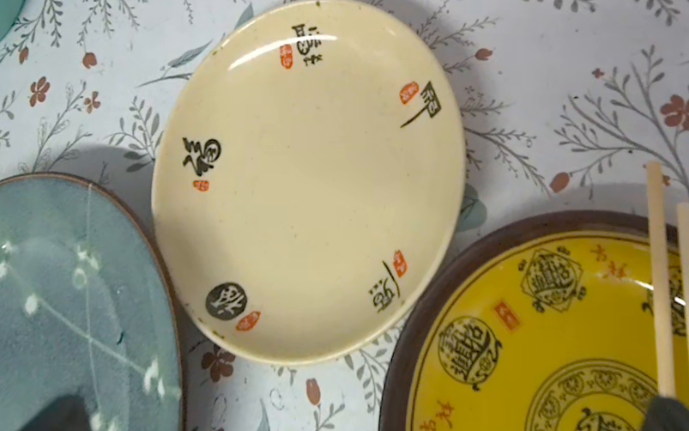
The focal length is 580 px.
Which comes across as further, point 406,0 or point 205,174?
point 205,174

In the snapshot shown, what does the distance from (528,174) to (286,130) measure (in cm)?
11.4

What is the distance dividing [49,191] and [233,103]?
0.342 feet

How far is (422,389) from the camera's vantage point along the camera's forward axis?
0.23 meters

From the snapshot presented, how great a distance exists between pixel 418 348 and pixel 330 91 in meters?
0.11

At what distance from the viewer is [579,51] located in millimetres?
232

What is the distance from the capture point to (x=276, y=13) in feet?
0.90

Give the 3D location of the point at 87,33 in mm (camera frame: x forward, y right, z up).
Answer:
(346, -157, 105)

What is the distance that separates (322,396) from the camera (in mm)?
257

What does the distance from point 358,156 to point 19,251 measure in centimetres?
19.1

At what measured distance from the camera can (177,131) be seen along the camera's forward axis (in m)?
0.29

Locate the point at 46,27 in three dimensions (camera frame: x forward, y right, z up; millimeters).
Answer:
(360, -189, 113)

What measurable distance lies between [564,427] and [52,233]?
0.833 ft

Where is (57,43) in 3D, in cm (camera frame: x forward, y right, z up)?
(35.5, -17.9, 10.2)

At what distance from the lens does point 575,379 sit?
0.22m

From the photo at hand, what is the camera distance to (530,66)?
0.24 metres

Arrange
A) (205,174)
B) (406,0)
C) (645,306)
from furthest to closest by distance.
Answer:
(205,174)
(406,0)
(645,306)

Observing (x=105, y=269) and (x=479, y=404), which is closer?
(x=479, y=404)

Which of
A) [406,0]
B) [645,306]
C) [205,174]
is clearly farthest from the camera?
[205,174]

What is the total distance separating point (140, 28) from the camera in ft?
1.08

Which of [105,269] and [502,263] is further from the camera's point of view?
[105,269]

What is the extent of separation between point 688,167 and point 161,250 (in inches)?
8.82

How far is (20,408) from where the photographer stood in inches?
12.10
